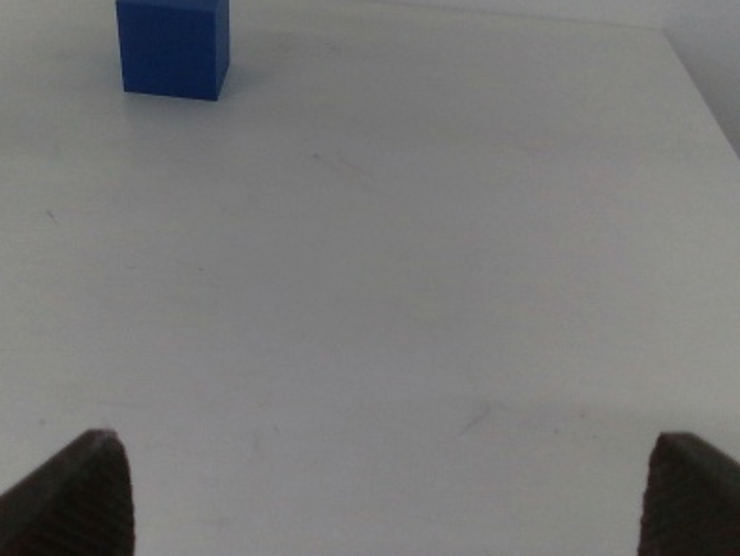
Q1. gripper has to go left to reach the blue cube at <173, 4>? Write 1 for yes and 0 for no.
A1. 1

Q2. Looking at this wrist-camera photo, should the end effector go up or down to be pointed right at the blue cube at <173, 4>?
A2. up

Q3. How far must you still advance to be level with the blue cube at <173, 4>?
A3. around 35.8 centimeters

